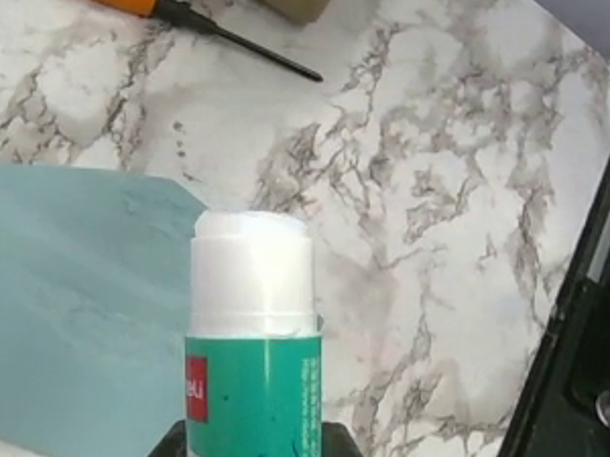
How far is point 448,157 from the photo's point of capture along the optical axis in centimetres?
59.5

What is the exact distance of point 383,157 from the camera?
56.6 centimetres

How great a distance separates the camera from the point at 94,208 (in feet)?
1.458

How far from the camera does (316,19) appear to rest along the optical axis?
1.923ft

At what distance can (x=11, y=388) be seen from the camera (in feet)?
1.226

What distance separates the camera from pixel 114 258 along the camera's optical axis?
434 mm

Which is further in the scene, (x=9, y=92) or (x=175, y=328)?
(x=9, y=92)

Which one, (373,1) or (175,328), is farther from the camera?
(373,1)

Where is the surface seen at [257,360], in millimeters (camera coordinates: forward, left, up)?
(103, 6, -17)

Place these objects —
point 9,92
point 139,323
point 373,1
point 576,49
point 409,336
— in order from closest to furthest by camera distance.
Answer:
point 139,323
point 9,92
point 409,336
point 373,1
point 576,49

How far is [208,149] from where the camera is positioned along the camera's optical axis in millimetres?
503

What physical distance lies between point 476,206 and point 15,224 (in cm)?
31.9

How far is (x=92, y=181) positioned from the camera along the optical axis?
453 millimetres

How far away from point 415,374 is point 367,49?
26.1 cm

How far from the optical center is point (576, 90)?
2.336 ft

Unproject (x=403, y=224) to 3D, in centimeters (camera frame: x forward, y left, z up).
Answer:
(54.2, -6.6, 0.2)

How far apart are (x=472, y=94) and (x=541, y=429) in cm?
27.7

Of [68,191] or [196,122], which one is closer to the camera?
[68,191]

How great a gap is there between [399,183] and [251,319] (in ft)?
1.523

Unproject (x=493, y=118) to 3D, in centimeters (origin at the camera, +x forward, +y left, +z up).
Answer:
(64.0, -14.7, 8.4)

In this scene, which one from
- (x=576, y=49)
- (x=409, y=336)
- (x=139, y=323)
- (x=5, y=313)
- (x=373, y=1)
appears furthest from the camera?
(x=576, y=49)

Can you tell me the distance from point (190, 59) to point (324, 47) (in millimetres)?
110

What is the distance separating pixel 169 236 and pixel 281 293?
35.9 centimetres
